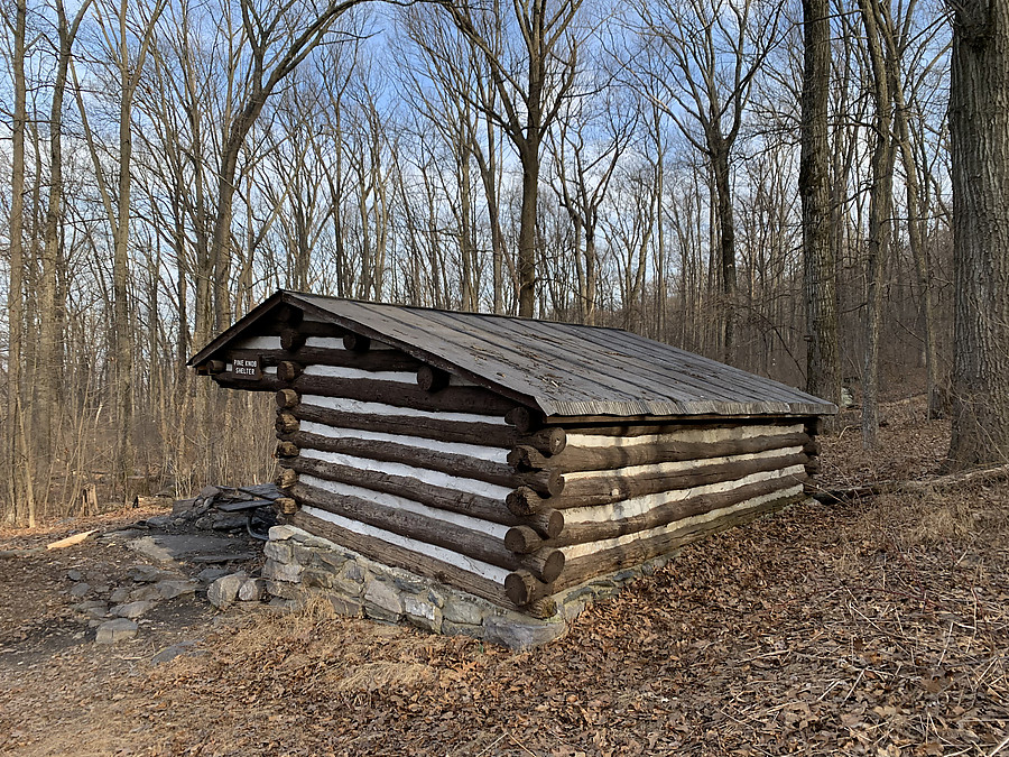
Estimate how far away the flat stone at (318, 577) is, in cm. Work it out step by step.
Endpoints: (302, 575), (333, 578)
Real size ≈ 38.1 cm
Apparent size = √((333 - 302)² + (578 - 575)²) = 31 px
Focal length ≈ 610 px
Distance = focal length × real size / apparent size = 610 × 38.1 / 31 = 749.7 cm
